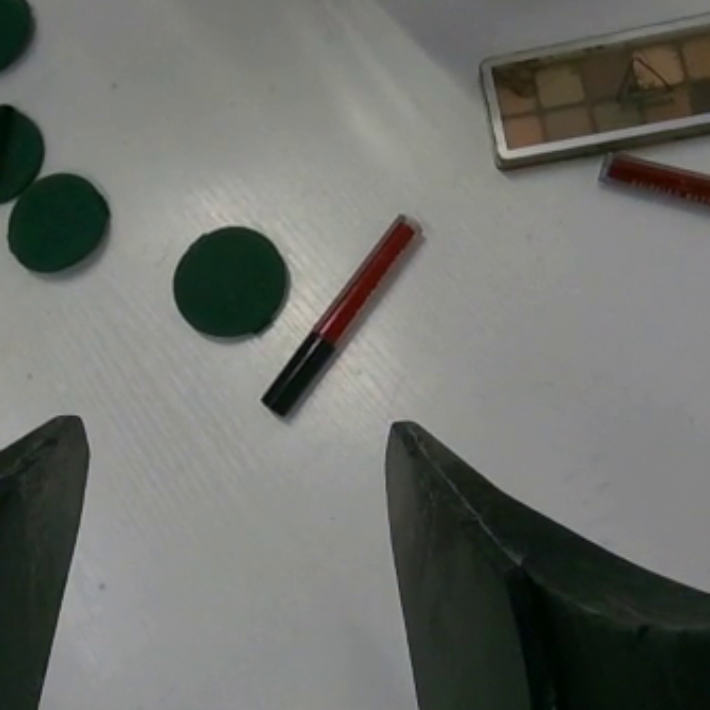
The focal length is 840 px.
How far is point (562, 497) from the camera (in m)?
0.336
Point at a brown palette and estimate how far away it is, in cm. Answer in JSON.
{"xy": [645, 83], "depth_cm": 36.2}
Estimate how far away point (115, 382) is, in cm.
38.9
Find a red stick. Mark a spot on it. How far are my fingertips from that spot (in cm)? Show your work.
Where the fingertips would meet: pixel (231, 440), depth ≈ 14.9 cm
Red stick: pixel (344, 312), depth ≈ 36.3 cm
Ahead = object depth - fingertip depth = 36.3 - 14.9 = 21.4 cm
Right of the fingertips ≈ 4.0 cm
Down from the fingertips ≈ -2.8 cm
Total distance = √(ahead² + right² + down²) = √(21.4² + 4.0² + (-2.8)²) = 21.9 cm
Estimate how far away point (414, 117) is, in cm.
38.7
